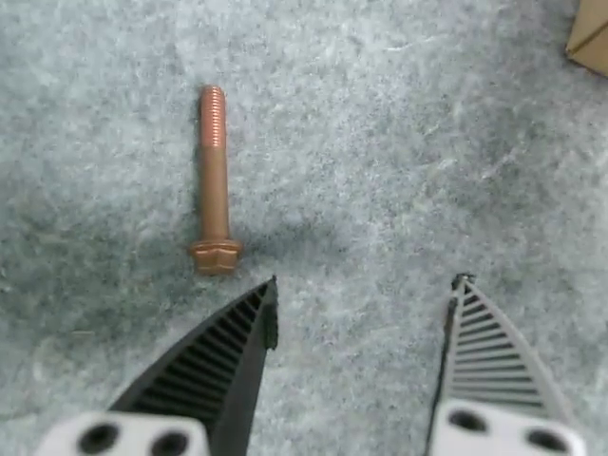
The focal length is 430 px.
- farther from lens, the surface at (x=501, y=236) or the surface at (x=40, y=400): surface at (x=501, y=236)
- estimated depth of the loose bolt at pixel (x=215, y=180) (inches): 6
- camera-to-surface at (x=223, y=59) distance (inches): 7
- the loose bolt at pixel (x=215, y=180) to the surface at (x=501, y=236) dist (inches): 5
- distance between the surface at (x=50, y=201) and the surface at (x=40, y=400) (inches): 3
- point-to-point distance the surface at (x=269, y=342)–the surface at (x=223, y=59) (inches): 5
